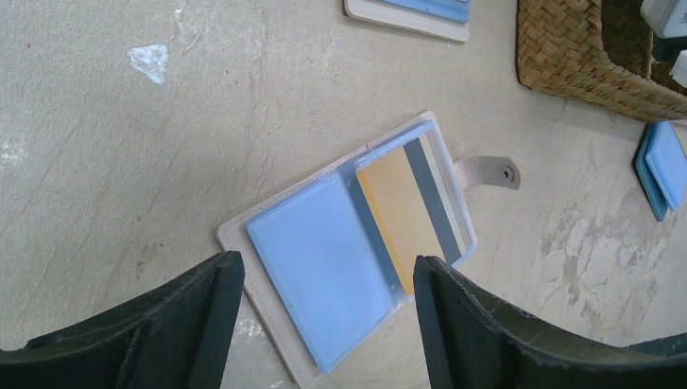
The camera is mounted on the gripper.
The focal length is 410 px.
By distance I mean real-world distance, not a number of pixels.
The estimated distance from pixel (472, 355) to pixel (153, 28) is 0.185 m.
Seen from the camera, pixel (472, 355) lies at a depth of 0.084 m.
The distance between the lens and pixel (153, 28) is 0.184 m.
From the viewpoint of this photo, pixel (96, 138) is 0.174 m away.
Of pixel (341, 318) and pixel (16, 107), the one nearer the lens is pixel (16, 107).
